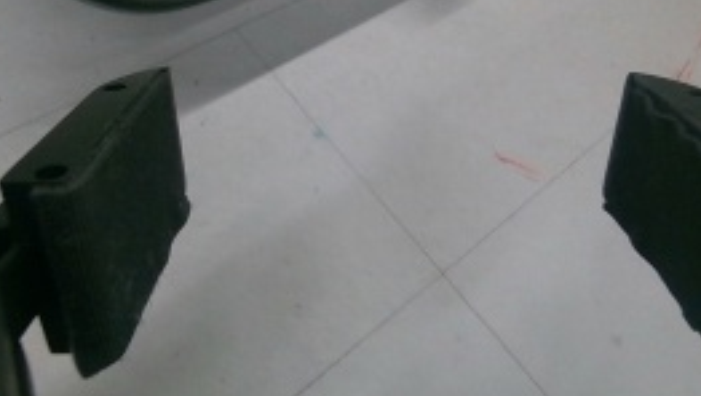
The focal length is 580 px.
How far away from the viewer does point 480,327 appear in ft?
0.474

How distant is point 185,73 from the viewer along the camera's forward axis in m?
0.161

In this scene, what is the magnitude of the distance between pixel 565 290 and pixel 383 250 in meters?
0.049

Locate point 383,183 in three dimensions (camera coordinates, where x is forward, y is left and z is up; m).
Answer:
(0.157, -0.009, 0.004)

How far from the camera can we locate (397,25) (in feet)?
0.599

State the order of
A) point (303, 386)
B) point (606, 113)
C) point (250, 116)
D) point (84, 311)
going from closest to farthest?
point (84, 311) < point (303, 386) < point (250, 116) < point (606, 113)

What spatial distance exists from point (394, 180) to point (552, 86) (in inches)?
2.61

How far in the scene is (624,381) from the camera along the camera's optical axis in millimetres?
145

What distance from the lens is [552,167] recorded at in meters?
0.169

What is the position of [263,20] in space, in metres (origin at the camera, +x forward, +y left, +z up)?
(0.174, 0.026, 0.054)

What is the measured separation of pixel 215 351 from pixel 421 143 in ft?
0.256

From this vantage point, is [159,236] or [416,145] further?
[416,145]

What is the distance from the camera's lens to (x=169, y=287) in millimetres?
136

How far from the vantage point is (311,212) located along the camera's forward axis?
0.149 m

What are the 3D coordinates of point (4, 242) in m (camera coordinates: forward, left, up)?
(0.074, 0.044, -0.005)

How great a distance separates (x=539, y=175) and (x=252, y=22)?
0.316ft

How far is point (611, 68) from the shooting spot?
19.2cm

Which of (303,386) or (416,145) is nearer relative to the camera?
(303,386)

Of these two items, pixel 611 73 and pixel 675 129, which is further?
pixel 611 73

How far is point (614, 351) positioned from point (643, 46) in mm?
112

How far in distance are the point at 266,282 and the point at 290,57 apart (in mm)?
68

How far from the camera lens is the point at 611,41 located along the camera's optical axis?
0.648 feet

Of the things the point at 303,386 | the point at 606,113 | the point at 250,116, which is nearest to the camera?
the point at 303,386
